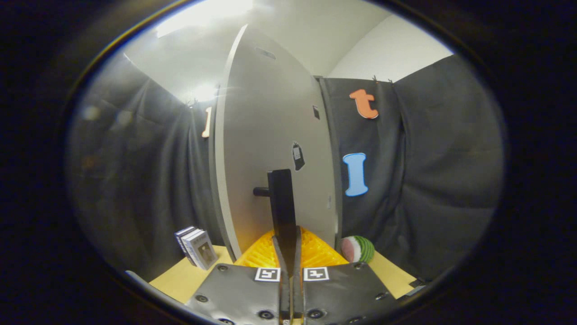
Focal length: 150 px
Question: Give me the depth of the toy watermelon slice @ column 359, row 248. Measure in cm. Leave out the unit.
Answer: 48.7

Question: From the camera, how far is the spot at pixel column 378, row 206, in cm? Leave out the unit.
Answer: 79.2

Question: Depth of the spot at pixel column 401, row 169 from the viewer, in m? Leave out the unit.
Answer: 0.760

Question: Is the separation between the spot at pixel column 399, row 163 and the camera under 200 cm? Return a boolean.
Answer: True

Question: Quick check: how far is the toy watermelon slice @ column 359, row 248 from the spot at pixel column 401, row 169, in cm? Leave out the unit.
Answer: 62.8

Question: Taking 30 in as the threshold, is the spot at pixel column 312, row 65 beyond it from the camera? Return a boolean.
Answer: True

